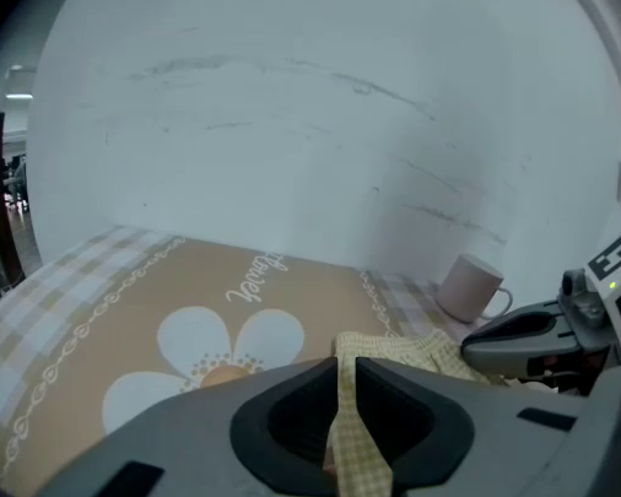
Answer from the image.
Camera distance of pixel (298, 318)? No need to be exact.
The camera is 19 cm from pixel (298, 318).
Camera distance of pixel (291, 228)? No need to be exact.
The camera is 30 cm from pixel (291, 228).
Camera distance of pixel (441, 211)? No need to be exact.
The camera is 28 cm from pixel (441, 211).
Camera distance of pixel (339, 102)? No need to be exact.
The camera is 23 cm from pixel (339, 102).
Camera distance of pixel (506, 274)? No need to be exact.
The camera is 32 cm from pixel (506, 274).
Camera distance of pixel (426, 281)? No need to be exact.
The camera is 32 cm from pixel (426, 281).
